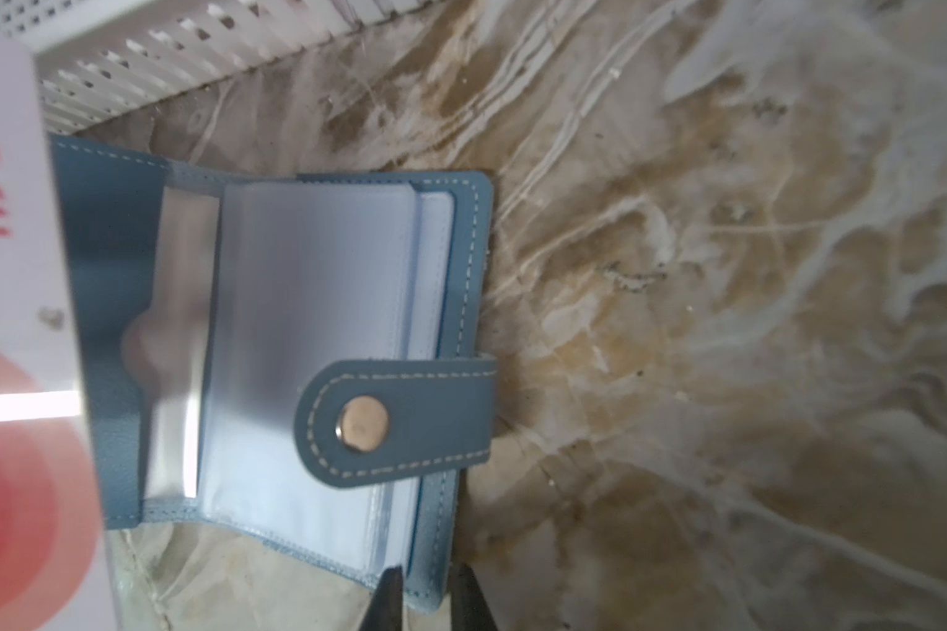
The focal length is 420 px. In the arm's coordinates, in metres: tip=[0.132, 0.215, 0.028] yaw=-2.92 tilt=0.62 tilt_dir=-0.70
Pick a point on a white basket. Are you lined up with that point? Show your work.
White basket: at (127, 43)
Where the gripper would land if lowered vertically: (438, 569)
Gap right in the picture ≈ -0.074 m
Gap up in the picture ≈ 0.124 m
Picture right, in the arm's axes = (cos(yaw), sin(yaw)) = (cos(-2.92), sin(-2.92)) = (-0.976, -0.220)
Picture up, in the arm's axes = (-sin(yaw), cos(yaw)) = (0.220, -0.976)
Move = gap right * picture right + gap up * picture up = -0.074 * (-0.976, -0.220) + 0.124 * (0.220, -0.976) = (0.100, -0.105) m
Goal = tip + move = (0.132, 0.215) + (0.100, -0.105) = (0.232, 0.110) m
Length of the move = sqrt(0.100^2 + (-0.105)^2) = 0.145 m
Lined up (within 0.02 m)? 0.145 >= 0.02, so no
